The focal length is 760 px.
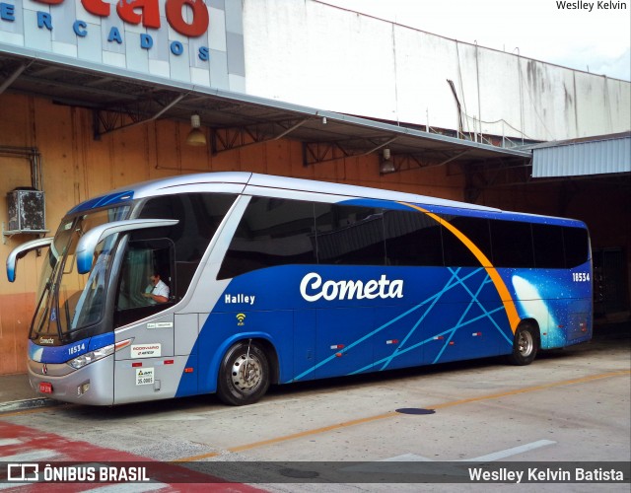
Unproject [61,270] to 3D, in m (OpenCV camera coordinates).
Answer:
(-3.62, 0.34, 10.90)

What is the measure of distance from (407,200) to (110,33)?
7.08 metres

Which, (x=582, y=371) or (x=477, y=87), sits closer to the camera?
(x=582, y=371)

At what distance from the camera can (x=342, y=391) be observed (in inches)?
528

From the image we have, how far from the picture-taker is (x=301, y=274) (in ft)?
41.7

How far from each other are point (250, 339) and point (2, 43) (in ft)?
19.5

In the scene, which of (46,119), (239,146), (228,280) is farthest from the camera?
(239,146)

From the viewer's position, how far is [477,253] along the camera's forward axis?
1623cm

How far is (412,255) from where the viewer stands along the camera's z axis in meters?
14.8

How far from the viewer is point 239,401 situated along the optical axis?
11.7 metres

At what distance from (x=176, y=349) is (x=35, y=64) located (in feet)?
18.9

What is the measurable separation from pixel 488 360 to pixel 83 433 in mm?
11663

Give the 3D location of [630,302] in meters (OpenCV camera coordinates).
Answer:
(13.26, 2.34, 32.16)

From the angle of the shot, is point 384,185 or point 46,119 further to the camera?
point 384,185

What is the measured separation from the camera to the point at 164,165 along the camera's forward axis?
17.4 m

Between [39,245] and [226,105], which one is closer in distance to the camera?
[39,245]

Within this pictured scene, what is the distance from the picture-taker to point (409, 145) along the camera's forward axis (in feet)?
70.1

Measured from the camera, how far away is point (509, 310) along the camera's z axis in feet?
56.2

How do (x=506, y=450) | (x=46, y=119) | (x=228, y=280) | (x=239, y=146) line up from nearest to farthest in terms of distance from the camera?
(x=506, y=450) < (x=228, y=280) < (x=46, y=119) < (x=239, y=146)

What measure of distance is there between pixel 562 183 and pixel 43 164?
21.3m

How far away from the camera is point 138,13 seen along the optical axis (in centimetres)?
1638

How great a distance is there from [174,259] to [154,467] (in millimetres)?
3879

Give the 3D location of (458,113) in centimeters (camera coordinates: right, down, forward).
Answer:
(482, -446, 2567)
